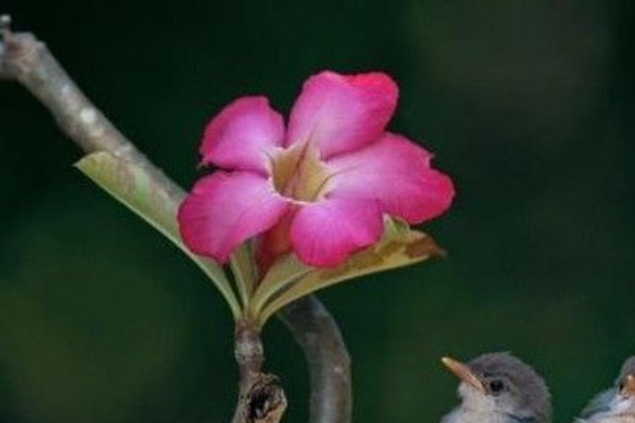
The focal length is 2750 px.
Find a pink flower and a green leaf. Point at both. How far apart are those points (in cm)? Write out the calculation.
Pink flower: pixel (310, 175), depth: about 71.9 cm
Green leaf: pixel (356, 266), depth: about 72.2 cm
Gap in the image plane: about 2.7 cm
Depth gap = 72.2 - 71.9 = 0.3 cm
Distance = sqrt(gap in the image plane^2 + depth gap^2) = sqrt(2.7^2 + 0.3^2) = 2.7 cm
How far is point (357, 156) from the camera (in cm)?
71.7
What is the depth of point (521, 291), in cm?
104.1
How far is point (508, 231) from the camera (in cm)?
105.1
